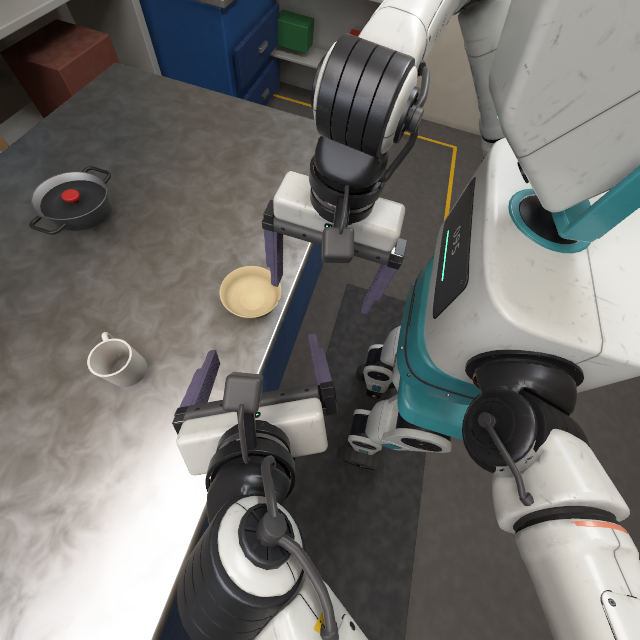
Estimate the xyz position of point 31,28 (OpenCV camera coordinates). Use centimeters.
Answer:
(-164.4, -166.1, 174.9)

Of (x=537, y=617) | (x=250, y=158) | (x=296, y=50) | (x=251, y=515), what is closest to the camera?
(x=251, y=515)

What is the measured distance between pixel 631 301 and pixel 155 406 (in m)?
0.79

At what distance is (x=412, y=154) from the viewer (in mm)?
2536

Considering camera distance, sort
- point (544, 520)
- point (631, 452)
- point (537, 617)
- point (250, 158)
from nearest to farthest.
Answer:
1. point (544, 520)
2. point (250, 158)
3. point (537, 617)
4. point (631, 452)

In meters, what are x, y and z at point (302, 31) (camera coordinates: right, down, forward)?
(-0.129, -2.133, 2.269)

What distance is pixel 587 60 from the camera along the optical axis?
204 millimetres

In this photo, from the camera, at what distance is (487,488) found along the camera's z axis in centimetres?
145.4

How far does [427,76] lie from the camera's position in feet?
0.73

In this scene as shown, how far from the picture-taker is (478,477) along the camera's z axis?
147.1 cm

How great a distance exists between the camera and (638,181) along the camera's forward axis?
260 mm

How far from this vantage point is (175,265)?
2.705 feet

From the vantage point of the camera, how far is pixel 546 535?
0.24 metres

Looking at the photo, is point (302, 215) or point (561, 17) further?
point (302, 215)

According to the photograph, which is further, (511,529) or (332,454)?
(332,454)

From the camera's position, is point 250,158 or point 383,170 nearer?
point 383,170

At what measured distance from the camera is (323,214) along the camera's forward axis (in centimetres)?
28.8

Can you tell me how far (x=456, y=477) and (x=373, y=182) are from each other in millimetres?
1601

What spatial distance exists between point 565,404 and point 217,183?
1021 millimetres

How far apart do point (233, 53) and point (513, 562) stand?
122.03 inches

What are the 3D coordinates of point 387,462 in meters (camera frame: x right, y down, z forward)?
(0.318, 0.671, 1.444)

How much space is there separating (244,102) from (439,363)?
126.1 centimetres

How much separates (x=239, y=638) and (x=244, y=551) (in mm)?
47
